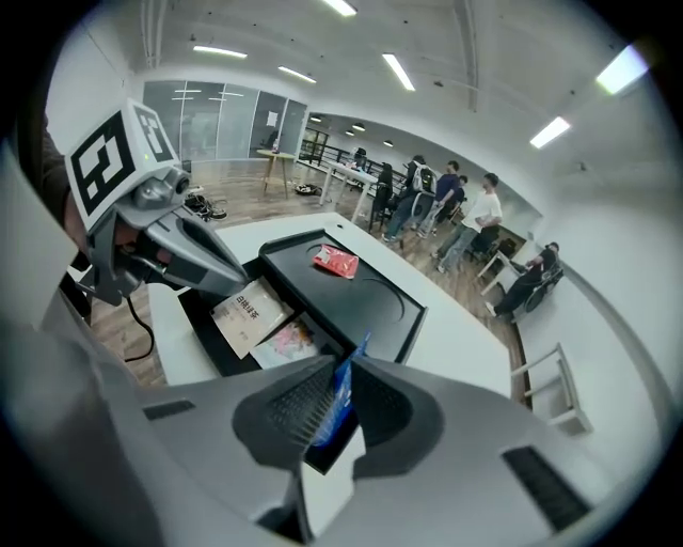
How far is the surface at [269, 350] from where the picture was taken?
178 mm
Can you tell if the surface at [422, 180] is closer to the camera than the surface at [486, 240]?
yep
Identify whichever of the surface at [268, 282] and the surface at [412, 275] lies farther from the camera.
the surface at [412, 275]
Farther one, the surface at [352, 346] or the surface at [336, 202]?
the surface at [336, 202]
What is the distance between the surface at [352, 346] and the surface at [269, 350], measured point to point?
103 mm
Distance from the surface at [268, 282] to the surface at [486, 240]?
4963 mm
